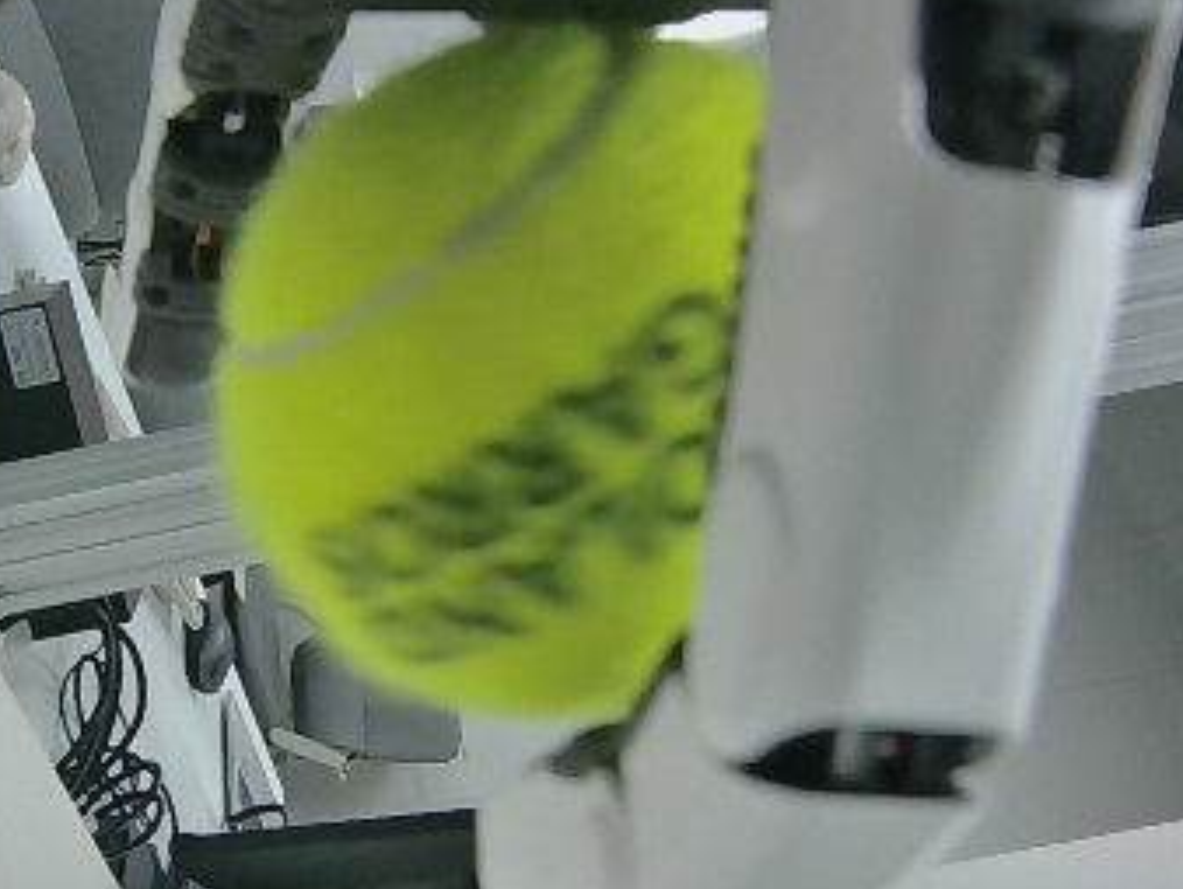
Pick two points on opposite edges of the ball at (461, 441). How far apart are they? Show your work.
True size ~ 5.3 cm
Endpoints: (427, 699), (516, 29)
Apparent size = sqrt((516 - 427)**2 + (699 - 29)**2) = 676 px
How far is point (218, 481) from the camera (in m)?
0.65
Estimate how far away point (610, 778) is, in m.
0.10
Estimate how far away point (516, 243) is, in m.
0.11
